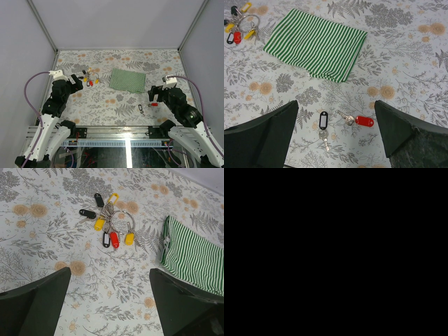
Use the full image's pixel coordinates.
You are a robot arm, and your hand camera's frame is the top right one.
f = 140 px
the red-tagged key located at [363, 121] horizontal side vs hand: right
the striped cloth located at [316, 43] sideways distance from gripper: 65 mm to the left
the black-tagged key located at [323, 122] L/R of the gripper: left
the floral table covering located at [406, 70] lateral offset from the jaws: 199 mm to the right
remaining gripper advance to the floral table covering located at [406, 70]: 206 mm
